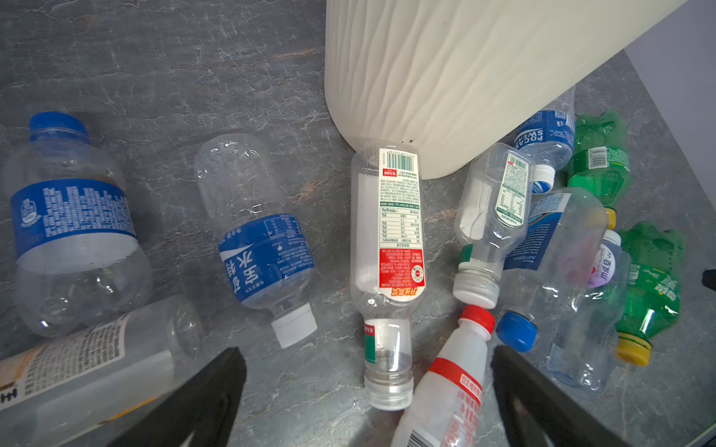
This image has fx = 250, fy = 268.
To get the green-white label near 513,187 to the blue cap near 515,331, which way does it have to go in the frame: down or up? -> Down.
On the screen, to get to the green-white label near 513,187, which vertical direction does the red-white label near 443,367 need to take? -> Up.
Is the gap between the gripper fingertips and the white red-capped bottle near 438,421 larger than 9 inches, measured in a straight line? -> No.
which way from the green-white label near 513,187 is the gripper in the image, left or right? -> Left.
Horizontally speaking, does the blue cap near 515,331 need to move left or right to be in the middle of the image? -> Left.
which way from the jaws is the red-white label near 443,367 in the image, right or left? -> Right.
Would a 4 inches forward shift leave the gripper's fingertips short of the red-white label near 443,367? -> No.
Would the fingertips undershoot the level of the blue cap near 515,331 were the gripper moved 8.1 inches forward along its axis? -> No.
